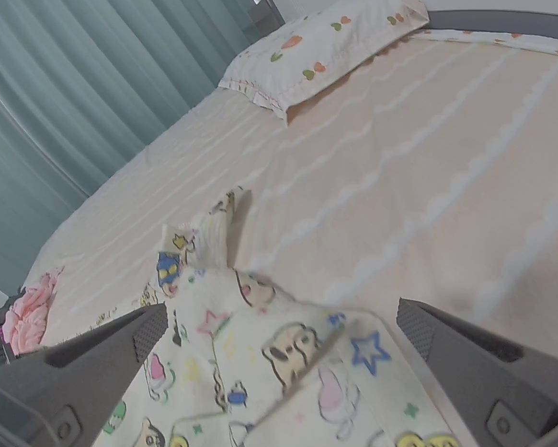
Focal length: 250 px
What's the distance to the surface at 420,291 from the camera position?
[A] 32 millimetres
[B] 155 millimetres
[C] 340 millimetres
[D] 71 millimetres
B

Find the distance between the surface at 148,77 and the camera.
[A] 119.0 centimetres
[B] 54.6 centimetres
A

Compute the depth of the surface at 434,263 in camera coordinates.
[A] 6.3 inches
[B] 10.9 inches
A

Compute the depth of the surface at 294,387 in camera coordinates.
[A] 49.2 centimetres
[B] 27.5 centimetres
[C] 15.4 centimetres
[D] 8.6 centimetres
C

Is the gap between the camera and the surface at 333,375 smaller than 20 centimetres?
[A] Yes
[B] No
A

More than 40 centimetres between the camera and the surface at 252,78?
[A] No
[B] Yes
B

